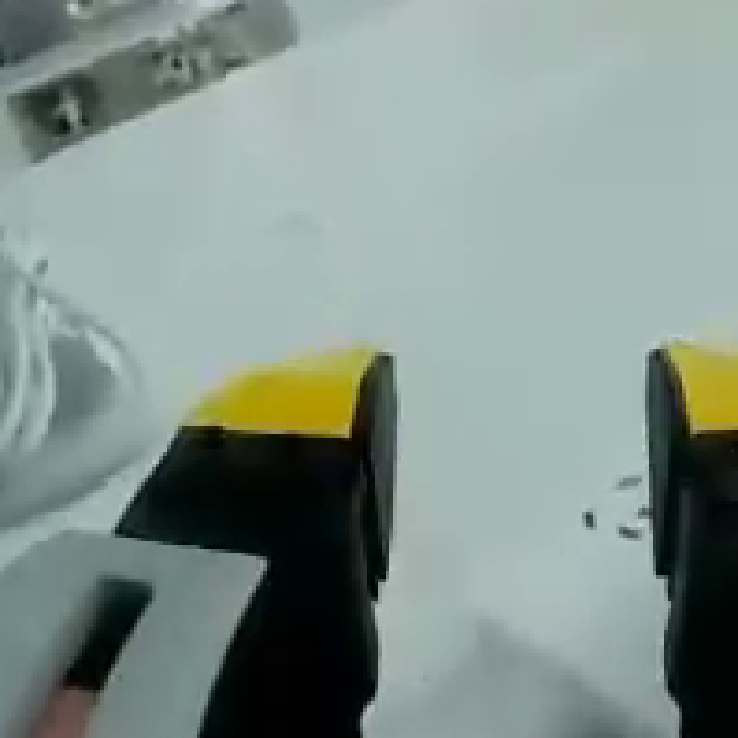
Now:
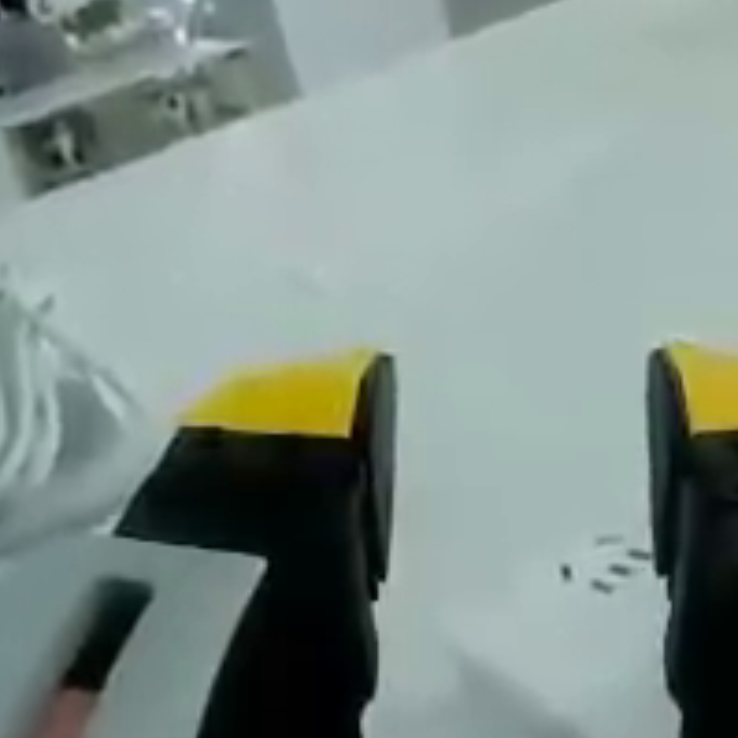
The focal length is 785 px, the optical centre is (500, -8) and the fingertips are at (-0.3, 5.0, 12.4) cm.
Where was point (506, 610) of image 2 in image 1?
[523, 565]
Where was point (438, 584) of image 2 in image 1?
[452, 545]
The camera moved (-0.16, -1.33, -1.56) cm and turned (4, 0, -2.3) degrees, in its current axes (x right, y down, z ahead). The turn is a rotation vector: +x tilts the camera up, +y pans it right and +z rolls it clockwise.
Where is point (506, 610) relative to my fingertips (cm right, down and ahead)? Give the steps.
Match in image 1: (523, 565)
Lens distortion: too large to triangulate
Estimated depth ≈ 14.7 cm
Right of the camera ≈ 0.1 cm
Down from the camera ≈ 15.0 cm
From the fingertips = (right, down, depth) − fingertips = (0.1, 15.0, 14.7) − (-0.3, 5.0, 12.4) = (0.4, 10.0, 2.3) cm
If I closed now, would that point be between the fingertips? no
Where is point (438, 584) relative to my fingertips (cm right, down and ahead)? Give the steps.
Match in image 1: (452, 545)
Lens distortion: too large to triangulate
Estimated depth ≈ 17.9 cm
Right of the camera ≈ -1.8 cm
Down from the camera ≈ 17.1 cm
From the fingertips = (right, down, depth) − fingertips = (-1.8, 17.1, 17.9) − (-0.3, 5.0, 12.4) = (-1.5, 12.1, 5.5) cm
If I closed now, would that point be between the fingertips? no
